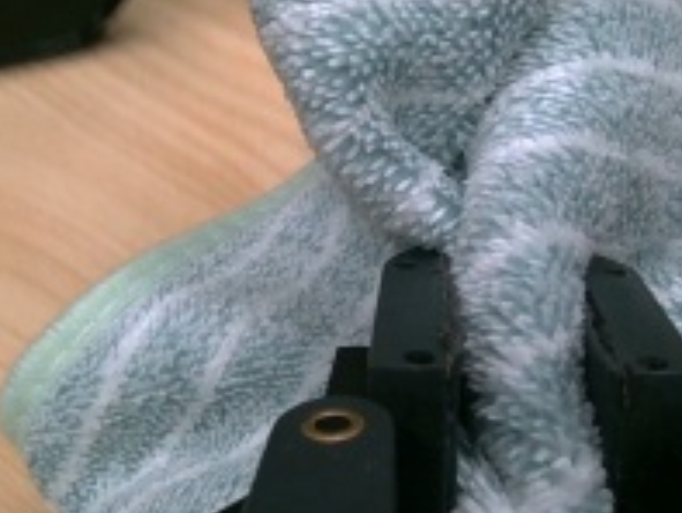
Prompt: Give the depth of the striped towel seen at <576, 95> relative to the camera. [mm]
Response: 107 millimetres from the camera.

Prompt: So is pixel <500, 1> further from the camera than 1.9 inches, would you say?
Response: yes

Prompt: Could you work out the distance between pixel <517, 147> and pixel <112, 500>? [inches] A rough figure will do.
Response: Roughly 3 inches in a straight line.

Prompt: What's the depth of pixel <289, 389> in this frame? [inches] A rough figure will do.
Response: Depth: 4 inches.

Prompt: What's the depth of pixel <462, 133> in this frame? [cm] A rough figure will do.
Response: The depth is 11 centimetres.

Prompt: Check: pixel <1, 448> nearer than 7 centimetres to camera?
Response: no

